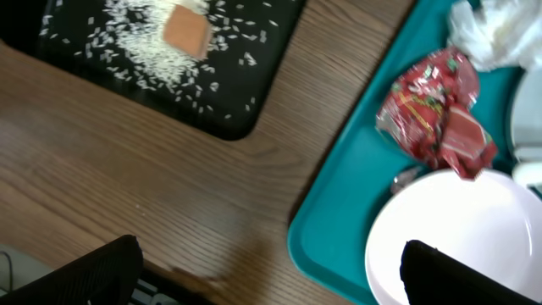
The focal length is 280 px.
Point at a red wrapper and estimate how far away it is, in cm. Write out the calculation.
Position in the image: (424, 117)
Edges: (402, 75), (494, 154)
Span in the image = √((494 - 402)² + (154 - 75)²) = 121 px
Physical span ≈ 11.1 cm
Depth = focal length × physical span / span in the image = 280 × 11.1 / 121 = 25.7 cm
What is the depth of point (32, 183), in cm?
32.2
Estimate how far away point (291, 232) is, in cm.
29.0
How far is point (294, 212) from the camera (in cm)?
30.5
